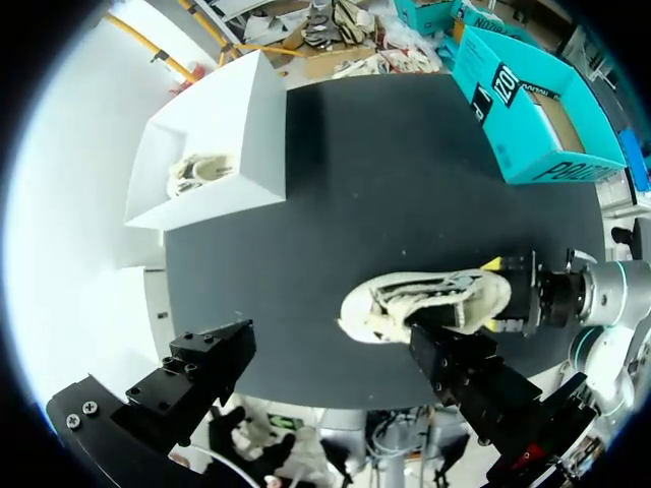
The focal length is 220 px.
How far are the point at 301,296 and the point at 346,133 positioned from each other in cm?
30.4

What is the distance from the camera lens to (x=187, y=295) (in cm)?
42.5

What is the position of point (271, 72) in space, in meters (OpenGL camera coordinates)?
(-0.120, 0.350, -0.304)

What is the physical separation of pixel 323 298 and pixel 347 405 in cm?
22.0

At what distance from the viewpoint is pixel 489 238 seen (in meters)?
0.291

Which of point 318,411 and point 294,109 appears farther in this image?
point 318,411

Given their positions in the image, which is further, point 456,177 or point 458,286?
point 456,177

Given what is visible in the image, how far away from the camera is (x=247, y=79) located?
338 millimetres

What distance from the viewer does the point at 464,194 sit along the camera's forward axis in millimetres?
305

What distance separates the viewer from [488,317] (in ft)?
0.798

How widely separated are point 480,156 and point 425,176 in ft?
0.418

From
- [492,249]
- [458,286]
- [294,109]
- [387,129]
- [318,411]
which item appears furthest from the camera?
[318,411]

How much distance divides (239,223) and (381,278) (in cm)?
28.4

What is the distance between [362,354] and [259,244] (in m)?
0.267

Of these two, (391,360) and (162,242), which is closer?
(391,360)

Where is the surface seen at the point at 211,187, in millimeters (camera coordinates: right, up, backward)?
(-168, 87, -257)

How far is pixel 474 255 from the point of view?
0.975 ft

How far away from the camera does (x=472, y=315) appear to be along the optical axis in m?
0.269

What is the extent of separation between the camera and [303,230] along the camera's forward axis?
36.4 cm

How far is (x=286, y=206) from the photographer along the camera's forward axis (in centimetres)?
37.3

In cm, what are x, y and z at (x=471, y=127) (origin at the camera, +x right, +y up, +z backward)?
(27.0, 23.6, -30.0)

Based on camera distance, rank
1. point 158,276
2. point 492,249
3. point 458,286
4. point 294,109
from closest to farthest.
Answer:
point 458,286 → point 492,249 → point 294,109 → point 158,276

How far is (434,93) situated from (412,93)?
0.050 m
